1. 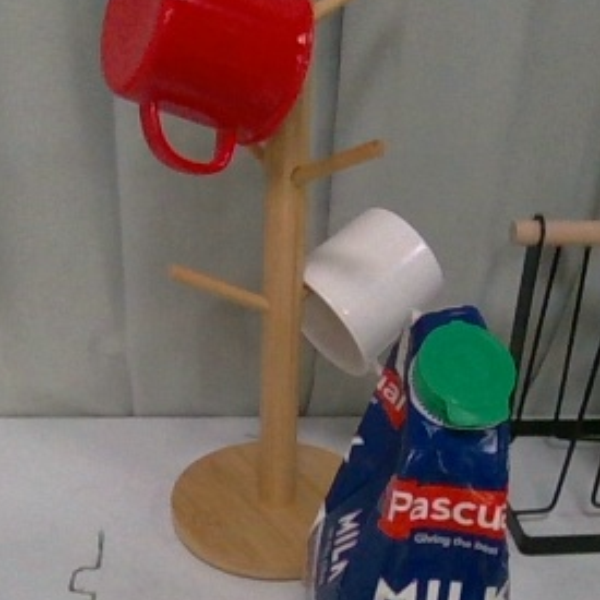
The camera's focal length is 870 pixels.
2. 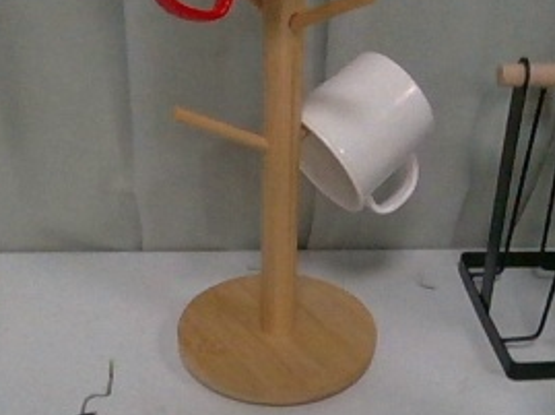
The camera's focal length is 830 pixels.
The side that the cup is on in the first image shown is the left.
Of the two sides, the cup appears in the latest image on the right.
